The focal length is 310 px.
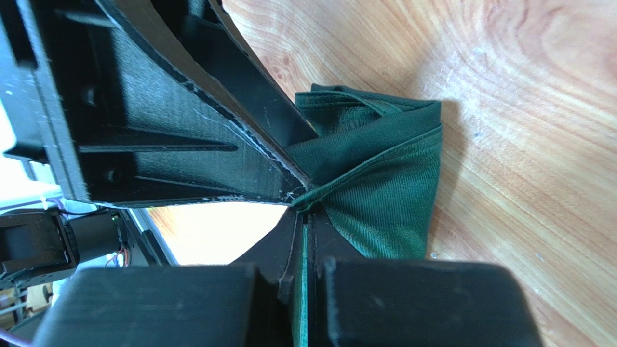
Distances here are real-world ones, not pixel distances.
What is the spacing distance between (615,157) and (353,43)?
121 millimetres

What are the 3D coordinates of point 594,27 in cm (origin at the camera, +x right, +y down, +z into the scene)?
(10.1, -5.0, 10.7)

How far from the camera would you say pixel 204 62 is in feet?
0.45

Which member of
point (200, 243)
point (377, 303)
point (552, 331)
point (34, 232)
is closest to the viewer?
point (377, 303)

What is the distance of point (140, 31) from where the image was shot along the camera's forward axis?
0.09 meters

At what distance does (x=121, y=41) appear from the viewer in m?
0.09

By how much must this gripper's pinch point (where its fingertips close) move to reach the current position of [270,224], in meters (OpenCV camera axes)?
(-0.026, 0.023, 0.094)

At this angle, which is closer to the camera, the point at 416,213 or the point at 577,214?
the point at 577,214

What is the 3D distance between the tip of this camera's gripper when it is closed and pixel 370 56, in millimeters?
87

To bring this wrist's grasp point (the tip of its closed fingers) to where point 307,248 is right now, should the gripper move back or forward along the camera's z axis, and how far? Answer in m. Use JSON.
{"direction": "back", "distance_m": 0.060}

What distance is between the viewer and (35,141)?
0.10m

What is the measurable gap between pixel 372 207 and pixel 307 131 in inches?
1.89

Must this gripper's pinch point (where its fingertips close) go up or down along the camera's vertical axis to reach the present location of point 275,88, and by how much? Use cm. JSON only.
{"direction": "up", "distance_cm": 5.6}

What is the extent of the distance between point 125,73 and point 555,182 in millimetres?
162

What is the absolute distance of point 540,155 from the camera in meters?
0.12

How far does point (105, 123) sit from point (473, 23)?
14.9cm

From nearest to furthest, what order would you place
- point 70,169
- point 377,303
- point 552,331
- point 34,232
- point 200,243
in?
point 377,303
point 70,169
point 552,331
point 200,243
point 34,232

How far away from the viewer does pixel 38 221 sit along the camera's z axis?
370 millimetres

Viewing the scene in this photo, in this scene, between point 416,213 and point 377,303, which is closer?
point 377,303

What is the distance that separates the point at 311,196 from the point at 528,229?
9.3 centimetres

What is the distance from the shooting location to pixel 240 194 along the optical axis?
12.4 centimetres

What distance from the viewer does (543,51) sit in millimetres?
117

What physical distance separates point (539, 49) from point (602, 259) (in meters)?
0.08

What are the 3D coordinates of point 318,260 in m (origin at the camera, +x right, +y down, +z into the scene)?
(0.003, 0.022, 0.077)

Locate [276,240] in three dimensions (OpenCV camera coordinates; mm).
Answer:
(-8, 21, 94)

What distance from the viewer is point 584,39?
0.358ft
